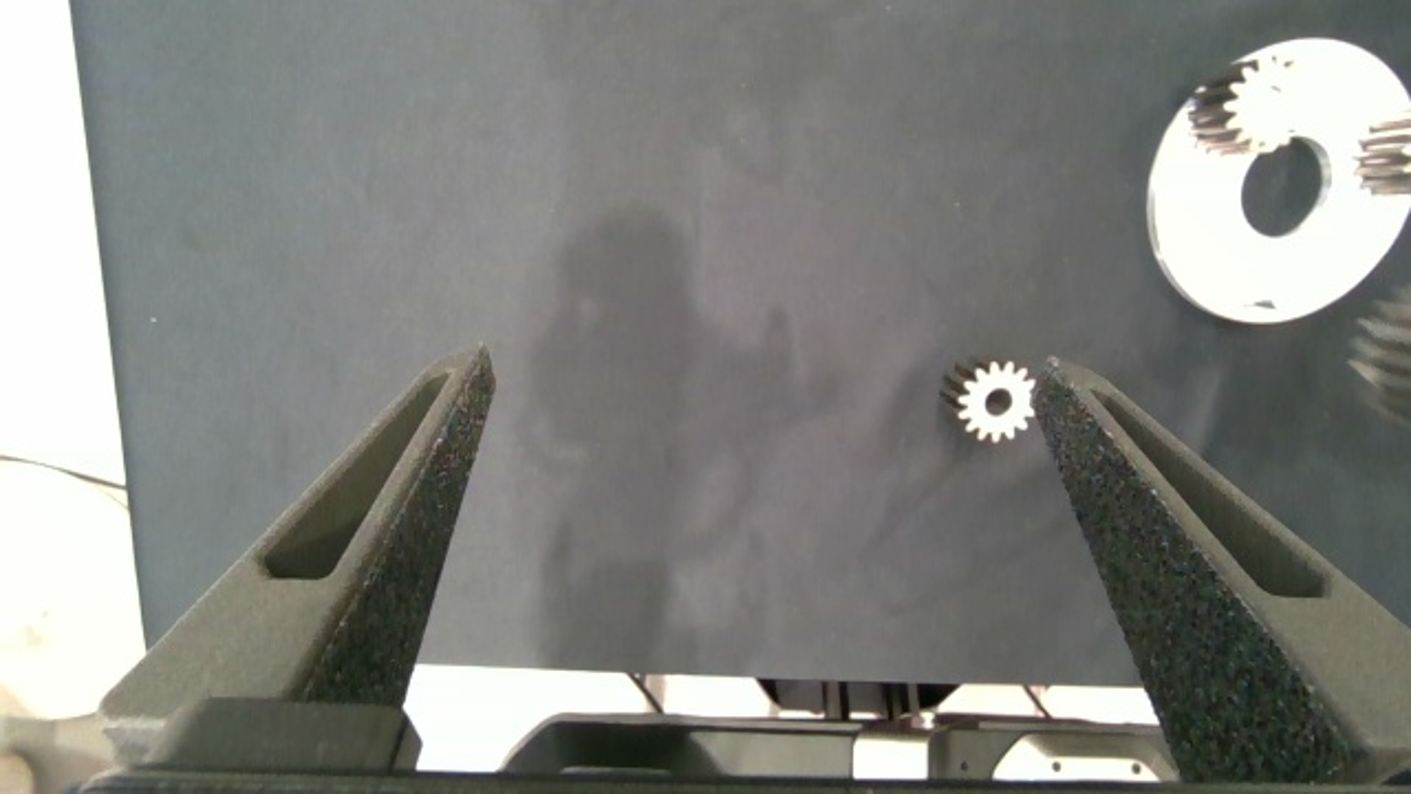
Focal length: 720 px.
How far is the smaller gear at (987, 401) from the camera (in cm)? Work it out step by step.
True size ≈ 4.0 cm
Edge pixels: (987, 362), (987, 440)
Size in pixels = 440 - 362 = 78 px
Depth = focal length · true size / size in pixels = 720 · 4.0 / 78 = 36.9 cm
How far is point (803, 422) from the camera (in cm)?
38.6
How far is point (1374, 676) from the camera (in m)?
0.07
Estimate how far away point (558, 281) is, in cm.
36.0
